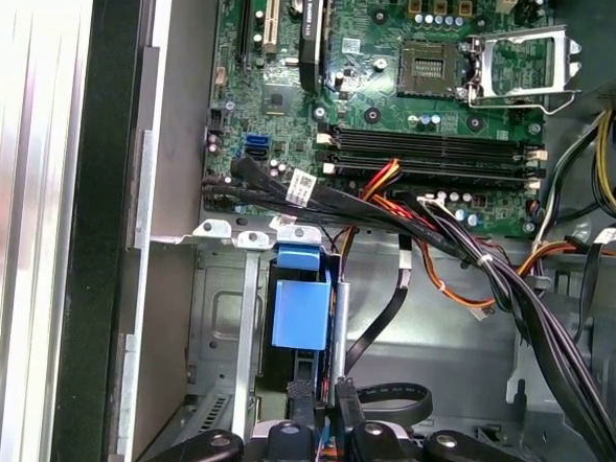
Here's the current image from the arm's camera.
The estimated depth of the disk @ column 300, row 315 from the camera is 161 mm.
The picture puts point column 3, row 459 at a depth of 317 mm.
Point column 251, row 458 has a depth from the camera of 103 mm.
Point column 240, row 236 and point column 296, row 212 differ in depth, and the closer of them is point column 240, row 236.
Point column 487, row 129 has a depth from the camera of 305 mm.
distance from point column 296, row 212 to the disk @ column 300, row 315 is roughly 92 mm
